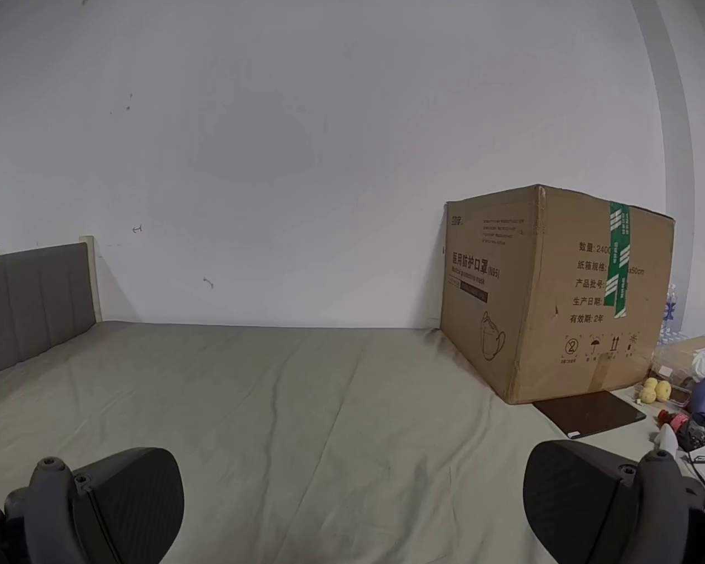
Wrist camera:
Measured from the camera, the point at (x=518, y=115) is 108 centimeters away.
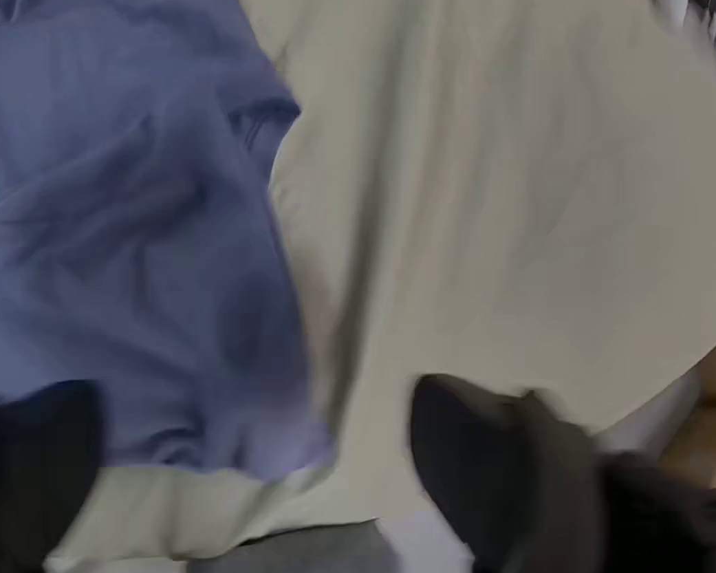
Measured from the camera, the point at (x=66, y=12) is 18 centimeters away.
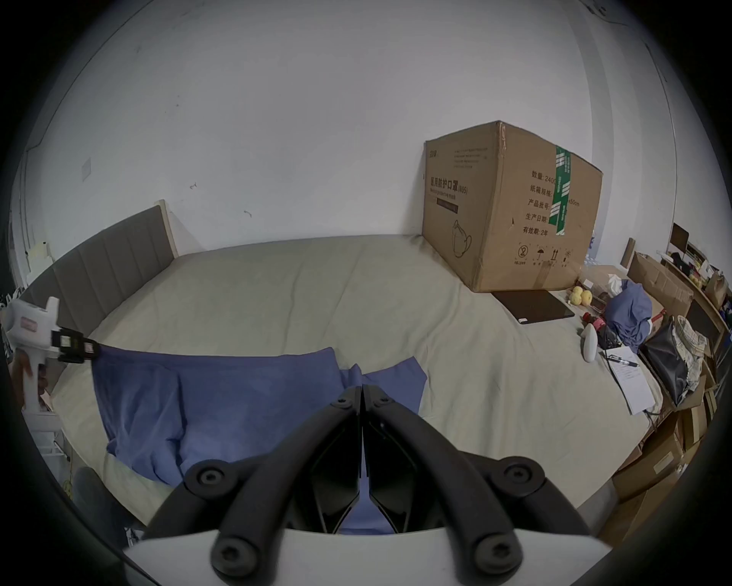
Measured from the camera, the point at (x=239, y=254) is 90 centimeters away.
